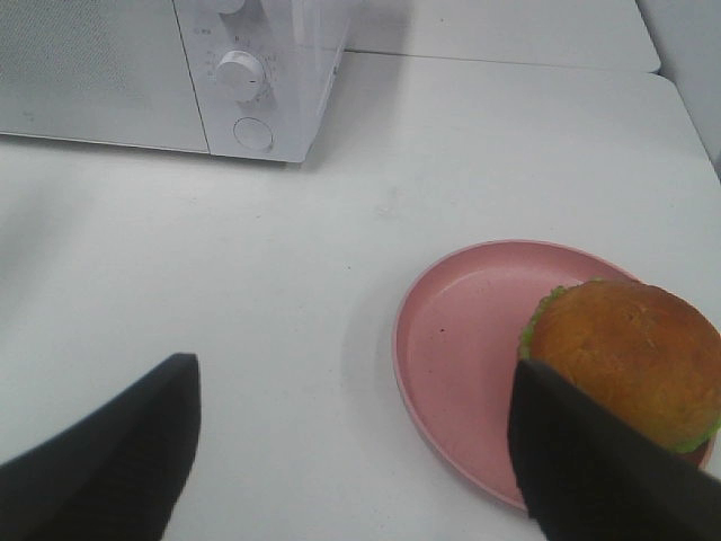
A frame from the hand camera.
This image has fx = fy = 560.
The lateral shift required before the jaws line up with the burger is 13.9cm right.
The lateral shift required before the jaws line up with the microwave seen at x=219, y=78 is 10.6cm left.
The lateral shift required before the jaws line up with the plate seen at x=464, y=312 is 8.2cm right.
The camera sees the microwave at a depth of 45.6cm.
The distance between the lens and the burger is 28.7cm.
